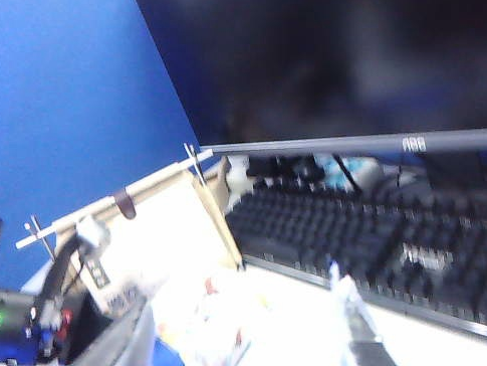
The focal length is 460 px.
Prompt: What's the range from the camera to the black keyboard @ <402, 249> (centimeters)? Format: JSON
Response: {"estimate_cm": 47.2}

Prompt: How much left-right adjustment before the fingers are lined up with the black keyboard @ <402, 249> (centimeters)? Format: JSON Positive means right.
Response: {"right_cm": 12.1}

